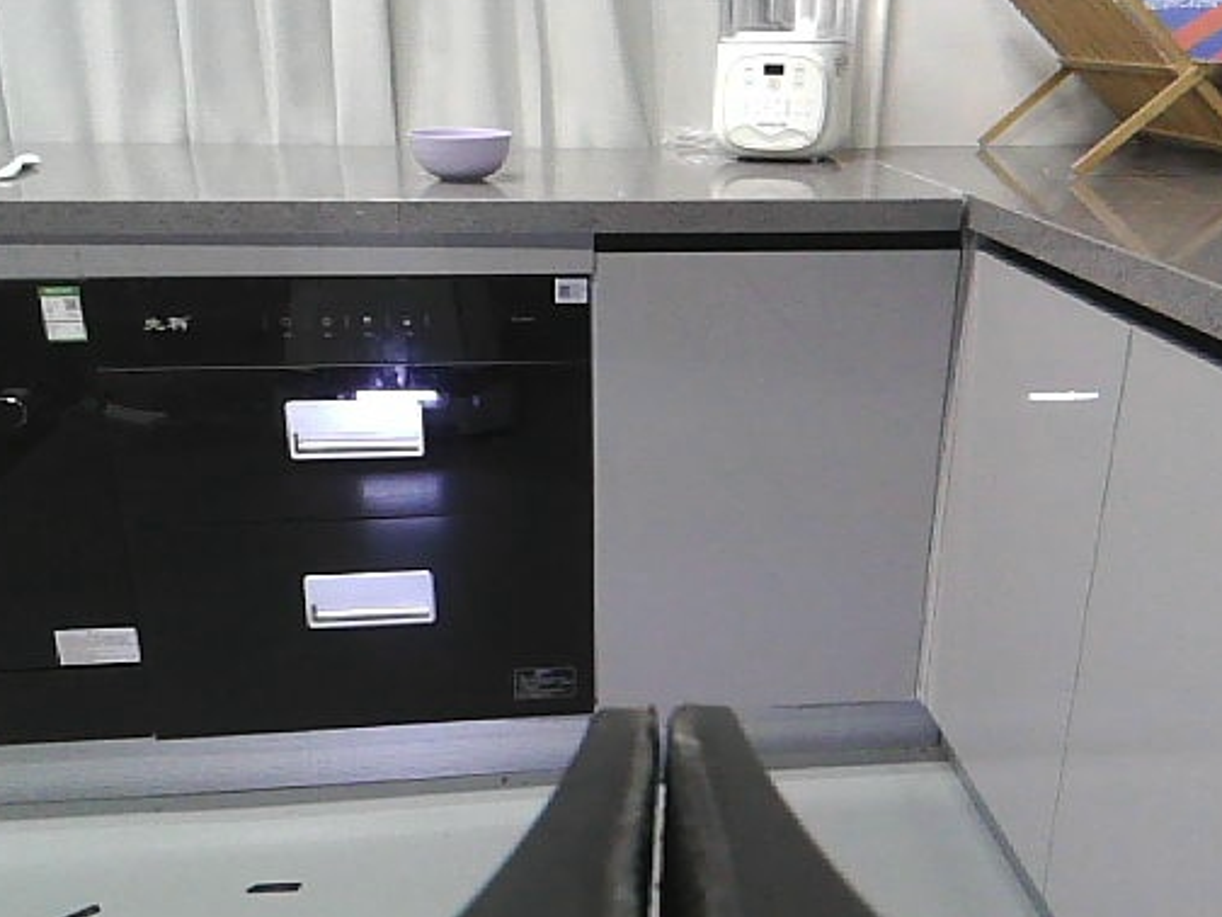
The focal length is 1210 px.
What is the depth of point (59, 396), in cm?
145.2
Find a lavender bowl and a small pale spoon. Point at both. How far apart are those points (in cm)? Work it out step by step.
Lavender bowl: at (461, 151), depth ≈ 150.4 cm
Small pale spoon: at (20, 168), depth ≈ 157.2 cm
Offset in the image plane ≈ 57.9 cm
Depth offset = 157.2 − 150.4 = 6.8 cm
Straight-line distance = √(offset in the image plane² + depth offset²) = √(57.9² + 6.8²) = 58.3 cm
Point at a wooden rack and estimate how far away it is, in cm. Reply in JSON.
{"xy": [1116, 52], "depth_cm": 174.5}
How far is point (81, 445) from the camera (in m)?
1.48
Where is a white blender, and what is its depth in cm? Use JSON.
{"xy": [786, 76], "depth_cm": 174.5}
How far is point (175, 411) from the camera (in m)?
1.48
